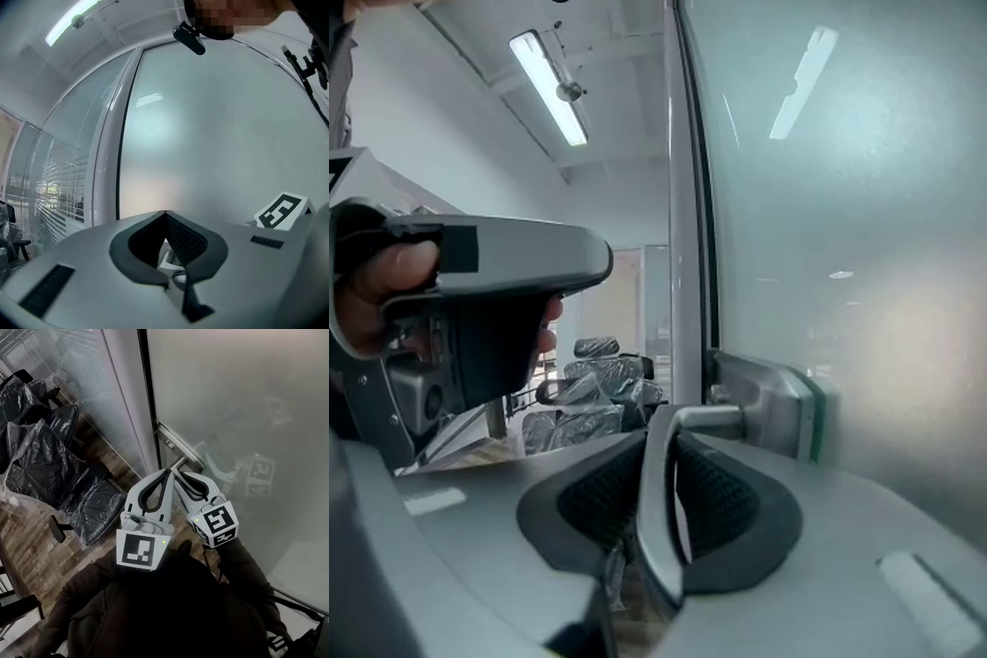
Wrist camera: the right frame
(1) How far is the surface at (646, 199) located from the surface at (505, 204) in meters?
Solution: Around 2.07 meters.
(2) Tell me how far into the scene the surface at (526, 176) sits, measured from the camera. I need it in meters.
Solution: I'd estimate 2.37 meters.
(3) Estimate the true distance between the surface at (573, 442) and the surface at (659, 293). I need it in meters.
Solution: Roughly 2.56 meters in a straight line.
(4) please estimate depth for the surface at (573, 442)
I need it in meters.
Solution: Approximately 0.93 meters.
(5) Using depth, how far is the surface at (526, 176) from the surface at (538, 202) in meters?
Solution: roughly 0.45 meters
(6) How far away from the viewer does the surface at (659, 293) sit in meters?
Solution: It's about 3.20 meters away.
(7) What is the range offset of the surface at (646, 199) behind the surface at (505, 204) in meters?
Solution: Around 0.92 meters, I think.
(8) How far does the camera sit from the surface at (570, 179) in meters?
Solution: Roughly 3.16 meters.
